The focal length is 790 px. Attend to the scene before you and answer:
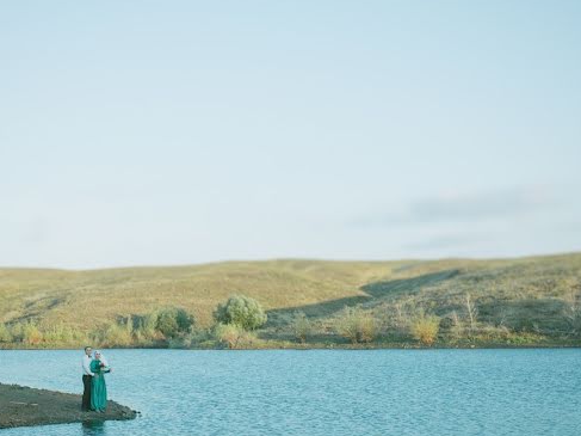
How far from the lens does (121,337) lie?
6281 centimetres

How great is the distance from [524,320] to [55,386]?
3860cm

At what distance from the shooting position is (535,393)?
91.5ft

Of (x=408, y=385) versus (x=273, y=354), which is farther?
(x=273, y=354)

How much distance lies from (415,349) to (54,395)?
1246 inches

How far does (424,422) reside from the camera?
71.0ft

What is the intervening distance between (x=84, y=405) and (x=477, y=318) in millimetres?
45755

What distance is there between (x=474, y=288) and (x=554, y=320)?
2035 cm

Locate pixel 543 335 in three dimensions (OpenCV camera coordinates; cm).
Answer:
(1718, 796, 5409)

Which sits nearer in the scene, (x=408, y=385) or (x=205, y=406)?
(x=205, y=406)

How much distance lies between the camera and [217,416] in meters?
23.2

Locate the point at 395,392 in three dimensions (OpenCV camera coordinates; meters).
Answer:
(3.86, 6.40, 29.00)

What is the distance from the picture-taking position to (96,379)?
22.3 m

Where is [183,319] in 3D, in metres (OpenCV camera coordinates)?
(-8.78, 8.29, 64.34)

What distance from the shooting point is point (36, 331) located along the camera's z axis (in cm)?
6552

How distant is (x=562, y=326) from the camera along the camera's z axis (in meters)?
55.9

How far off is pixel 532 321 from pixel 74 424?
44.2 m

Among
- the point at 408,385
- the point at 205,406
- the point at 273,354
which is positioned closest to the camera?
the point at 205,406

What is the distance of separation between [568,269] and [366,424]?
62458mm

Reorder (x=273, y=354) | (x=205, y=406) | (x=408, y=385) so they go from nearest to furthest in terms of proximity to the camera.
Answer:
(x=205, y=406) < (x=408, y=385) < (x=273, y=354)

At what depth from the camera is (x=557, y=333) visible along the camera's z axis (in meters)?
54.1

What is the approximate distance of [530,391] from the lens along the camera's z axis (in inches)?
1126
